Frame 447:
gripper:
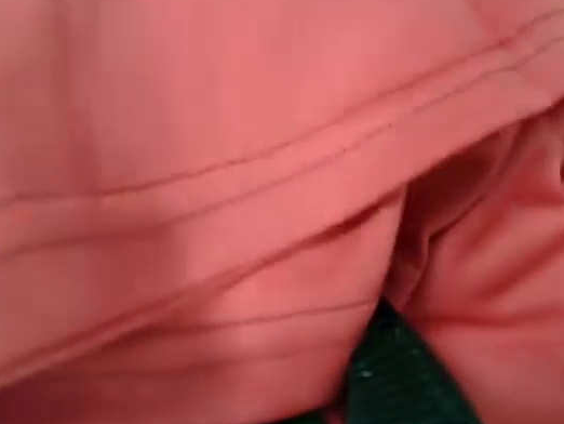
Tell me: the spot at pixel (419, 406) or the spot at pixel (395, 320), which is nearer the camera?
The spot at pixel (419, 406).
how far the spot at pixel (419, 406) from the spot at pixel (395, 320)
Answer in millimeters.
Approximately 25 mm.
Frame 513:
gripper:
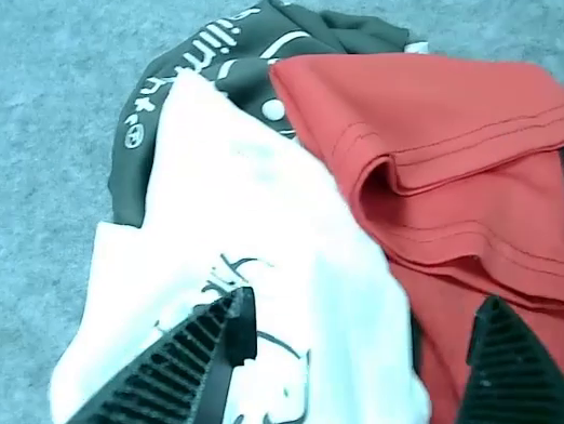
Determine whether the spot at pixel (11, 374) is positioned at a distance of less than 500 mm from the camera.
Yep.
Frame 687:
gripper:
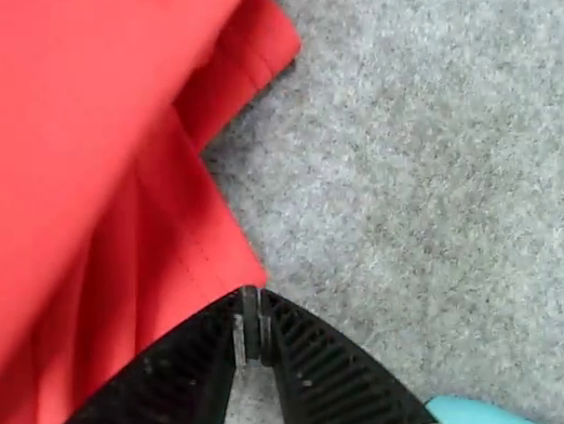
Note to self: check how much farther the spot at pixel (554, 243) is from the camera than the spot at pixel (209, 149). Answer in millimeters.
Approximately 23 mm.
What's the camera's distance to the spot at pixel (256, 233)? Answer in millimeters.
Approximately 144 mm.
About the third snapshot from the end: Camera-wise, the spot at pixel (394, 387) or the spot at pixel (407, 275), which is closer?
The spot at pixel (394, 387).
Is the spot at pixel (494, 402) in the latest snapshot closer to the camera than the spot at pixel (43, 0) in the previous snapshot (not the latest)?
Yep.
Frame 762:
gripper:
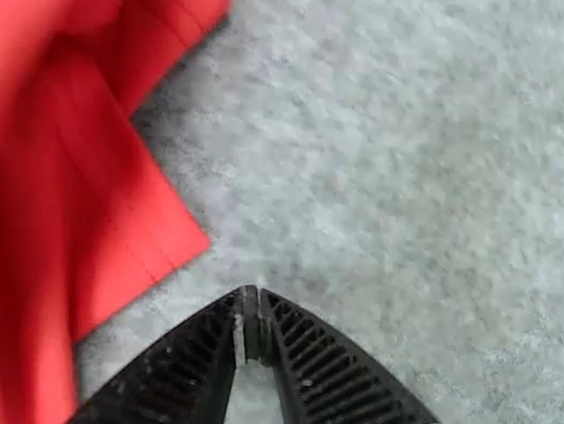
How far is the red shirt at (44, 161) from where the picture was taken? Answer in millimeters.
Approximately 128 mm.
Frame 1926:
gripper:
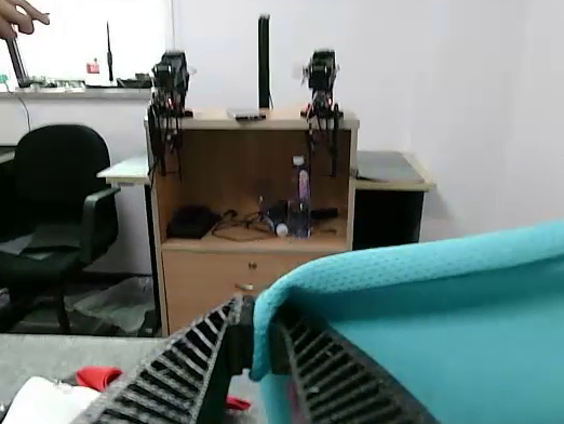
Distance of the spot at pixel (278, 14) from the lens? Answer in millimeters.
Approximately 1904 mm.
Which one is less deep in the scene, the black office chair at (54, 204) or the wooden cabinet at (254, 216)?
The wooden cabinet.
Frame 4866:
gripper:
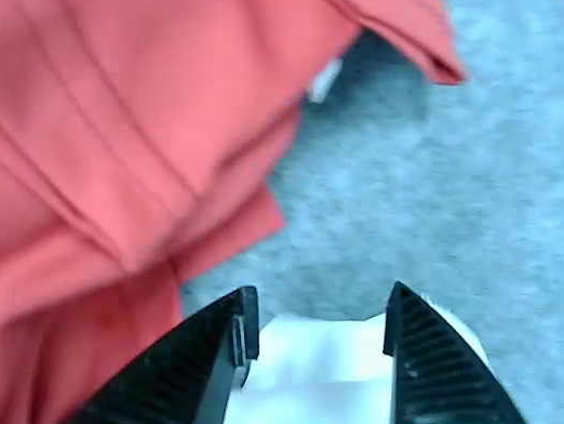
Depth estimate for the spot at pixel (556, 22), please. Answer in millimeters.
Approximately 188 mm.
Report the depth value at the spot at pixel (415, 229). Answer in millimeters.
Approximately 193 mm.
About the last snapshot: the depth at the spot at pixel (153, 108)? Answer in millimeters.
Approximately 145 mm.
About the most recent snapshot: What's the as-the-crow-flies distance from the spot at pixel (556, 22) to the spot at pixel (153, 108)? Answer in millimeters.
Approximately 154 mm.
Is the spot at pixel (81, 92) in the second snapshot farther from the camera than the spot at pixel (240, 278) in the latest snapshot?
Yep.
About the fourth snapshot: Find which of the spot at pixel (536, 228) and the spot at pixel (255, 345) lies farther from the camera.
The spot at pixel (536, 228).
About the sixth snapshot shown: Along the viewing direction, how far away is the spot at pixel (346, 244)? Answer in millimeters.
Approximately 187 mm.
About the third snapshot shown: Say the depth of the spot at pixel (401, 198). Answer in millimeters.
Approximately 154 mm.
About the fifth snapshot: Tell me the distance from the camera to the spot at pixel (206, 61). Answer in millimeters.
Approximately 1992 mm.
